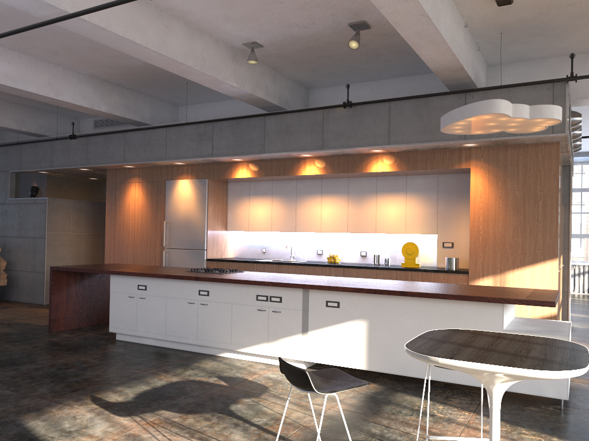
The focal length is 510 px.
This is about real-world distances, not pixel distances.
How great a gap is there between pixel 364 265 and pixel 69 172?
268 inches

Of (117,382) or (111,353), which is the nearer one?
(117,382)

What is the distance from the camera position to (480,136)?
6.32 meters

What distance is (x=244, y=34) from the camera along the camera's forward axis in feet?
20.8

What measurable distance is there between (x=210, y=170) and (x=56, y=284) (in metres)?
3.05

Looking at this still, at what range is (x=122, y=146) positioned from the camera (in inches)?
363

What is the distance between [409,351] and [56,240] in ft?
32.1

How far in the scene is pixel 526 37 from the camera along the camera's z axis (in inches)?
246

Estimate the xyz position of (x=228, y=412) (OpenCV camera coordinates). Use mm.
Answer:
(-724, 1502, 4222)

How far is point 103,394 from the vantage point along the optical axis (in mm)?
4632

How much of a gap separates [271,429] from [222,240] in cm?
572

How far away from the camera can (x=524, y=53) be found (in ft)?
22.2

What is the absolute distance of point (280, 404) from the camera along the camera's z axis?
14.6ft

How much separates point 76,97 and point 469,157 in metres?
6.02

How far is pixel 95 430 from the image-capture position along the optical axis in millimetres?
3775

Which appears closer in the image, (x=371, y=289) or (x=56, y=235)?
(x=371, y=289)

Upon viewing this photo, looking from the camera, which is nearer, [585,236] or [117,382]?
[117,382]

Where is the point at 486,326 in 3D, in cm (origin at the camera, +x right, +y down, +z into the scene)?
(157, 88, 470)

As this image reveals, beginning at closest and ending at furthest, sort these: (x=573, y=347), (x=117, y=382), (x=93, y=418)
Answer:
(x=573, y=347)
(x=93, y=418)
(x=117, y=382)

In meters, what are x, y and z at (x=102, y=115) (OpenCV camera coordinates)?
(-3.63, -1.98, 8.66)

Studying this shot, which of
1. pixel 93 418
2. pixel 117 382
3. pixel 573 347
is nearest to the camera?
pixel 573 347

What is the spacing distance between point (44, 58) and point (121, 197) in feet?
10.3

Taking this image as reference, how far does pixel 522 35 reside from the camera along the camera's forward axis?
20.3 feet
